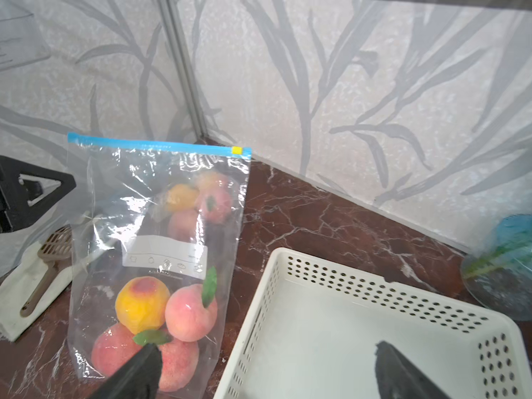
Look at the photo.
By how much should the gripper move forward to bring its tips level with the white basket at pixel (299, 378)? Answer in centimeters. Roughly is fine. That'd be 16 cm.
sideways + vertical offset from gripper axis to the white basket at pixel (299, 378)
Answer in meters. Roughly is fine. It's 0.05 m to the right and 0.28 m down in the gripper's frame.
